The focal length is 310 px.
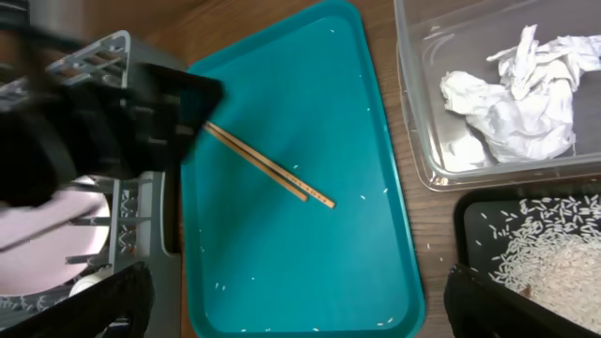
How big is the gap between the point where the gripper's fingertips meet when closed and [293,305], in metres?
0.296

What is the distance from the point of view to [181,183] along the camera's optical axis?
1.505 ft

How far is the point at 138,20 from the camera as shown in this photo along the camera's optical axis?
22.38 inches

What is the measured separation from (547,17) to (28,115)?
43.2 centimetres

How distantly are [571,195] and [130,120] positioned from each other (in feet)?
1.173

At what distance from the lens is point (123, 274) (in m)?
0.082

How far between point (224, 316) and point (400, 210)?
268 millimetres

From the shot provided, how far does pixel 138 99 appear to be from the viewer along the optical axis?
0.186 meters

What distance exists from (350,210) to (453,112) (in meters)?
0.151

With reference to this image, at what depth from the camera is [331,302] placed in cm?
34.2

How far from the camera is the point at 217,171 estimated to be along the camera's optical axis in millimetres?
446

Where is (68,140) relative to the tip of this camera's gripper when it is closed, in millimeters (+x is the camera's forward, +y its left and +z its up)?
(92, 142, 52)

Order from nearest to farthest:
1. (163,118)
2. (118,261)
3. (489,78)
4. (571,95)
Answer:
(163,118) → (571,95) → (489,78) → (118,261)

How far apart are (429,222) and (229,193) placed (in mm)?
260

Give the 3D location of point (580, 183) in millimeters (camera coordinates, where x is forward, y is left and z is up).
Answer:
(262, -246, -14)

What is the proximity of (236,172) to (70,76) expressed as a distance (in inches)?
14.83

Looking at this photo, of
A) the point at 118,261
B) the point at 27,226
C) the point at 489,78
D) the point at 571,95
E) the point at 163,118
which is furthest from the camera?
the point at 27,226

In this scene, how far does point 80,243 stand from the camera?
1.546 feet

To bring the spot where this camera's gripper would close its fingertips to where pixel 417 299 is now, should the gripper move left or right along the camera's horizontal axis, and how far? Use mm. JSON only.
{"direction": "right", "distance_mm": 118}

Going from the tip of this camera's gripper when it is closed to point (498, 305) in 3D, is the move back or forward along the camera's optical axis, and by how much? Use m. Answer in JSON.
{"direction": "back", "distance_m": 0.024}

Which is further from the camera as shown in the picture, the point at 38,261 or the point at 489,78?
the point at 38,261

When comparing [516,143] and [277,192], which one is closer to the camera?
[516,143]

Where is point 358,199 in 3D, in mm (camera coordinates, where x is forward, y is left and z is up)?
(348, -69, -36)

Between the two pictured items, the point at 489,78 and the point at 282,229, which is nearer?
the point at 489,78

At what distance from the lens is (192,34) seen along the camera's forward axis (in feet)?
1.720

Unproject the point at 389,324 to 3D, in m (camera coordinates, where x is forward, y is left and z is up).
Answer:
(0.313, -0.095, -0.162)

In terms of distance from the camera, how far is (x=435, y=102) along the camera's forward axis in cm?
32.5
